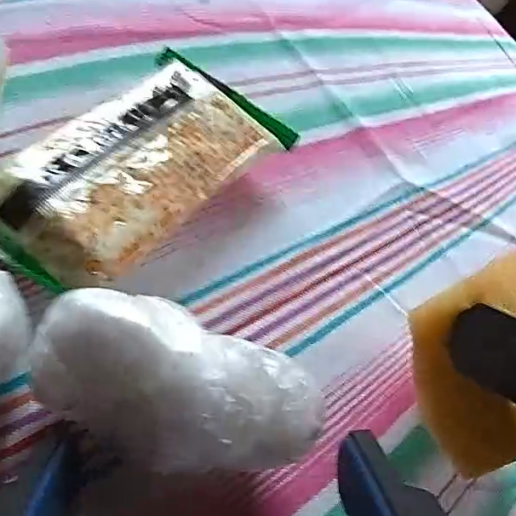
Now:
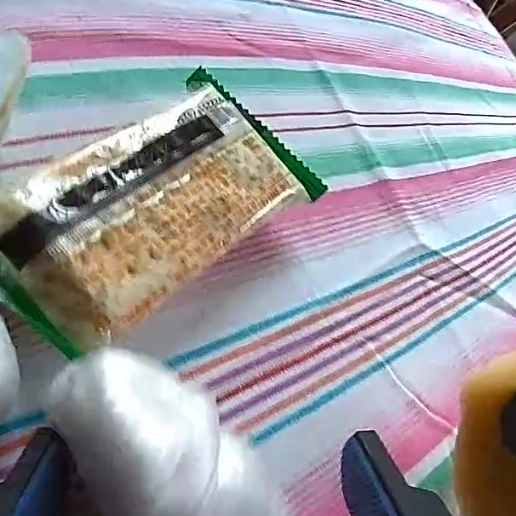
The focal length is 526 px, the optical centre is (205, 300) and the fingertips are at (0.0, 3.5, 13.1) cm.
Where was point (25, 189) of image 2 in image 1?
[17, 163]
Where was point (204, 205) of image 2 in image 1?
[181, 160]
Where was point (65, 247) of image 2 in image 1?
[55, 205]
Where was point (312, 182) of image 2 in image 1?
[285, 133]
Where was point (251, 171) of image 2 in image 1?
[222, 127]
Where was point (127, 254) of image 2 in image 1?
[113, 206]
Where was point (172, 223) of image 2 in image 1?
[152, 177]
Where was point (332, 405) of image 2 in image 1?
[337, 334]
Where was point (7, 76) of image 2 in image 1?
out of view
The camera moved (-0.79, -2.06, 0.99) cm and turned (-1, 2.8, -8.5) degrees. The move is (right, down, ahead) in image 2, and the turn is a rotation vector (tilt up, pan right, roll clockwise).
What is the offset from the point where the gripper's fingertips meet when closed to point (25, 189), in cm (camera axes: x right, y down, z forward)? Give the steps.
Same point in image 1: (17, 163)
Lens distortion: too large to triangulate
Depth by eye ~ 12.4 cm
Right of the camera ~ -4.5 cm
Down from the camera ~ -2.8 cm
Offset = (right, down, depth) - fingertips = (-4.5, -2.8, 12.4) - (0.0, 3.5, 13.1) = (-4.5, -6.3, -0.7) cm
Would the fingertips close on that exact spot? no
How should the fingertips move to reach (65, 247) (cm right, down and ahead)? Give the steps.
Same point in image 1: (55, 205)
Lens distortion: small
Corrected for the turn = (55, 205) rotated by (1, -2.8, 8.5) degrees = (43, 171)
Disparity in y = 171 - 247 = -76 px
Pixels from centre = 171 - 300 = -129 px
Depth = (focal length * move down - pixels from centre * move ahead) / disparity = (526 * (-2.06) - (-129) * 0.99) / (-76) = (-1083.56 - (-127.71)) / (-76) = -955.85 / (-76) = 12.6 cm
Right of the camera = (x - centre x) * depth / focal length = (65 - 205) * 12.6 / 526 = -3.4 cm
Down from the camera = (y - centre y) * depth / focal length = (247 - 300) * 12.6 / 526 = -1.3 cm
Offset = (right, down, depth) - fingertips = (-3.4, -1.3, 12.6) - (0.0, 3.5, 13.1) = (-3.4, -4.8, -0.5) cm
Would the fingertips close on that exact spot? no
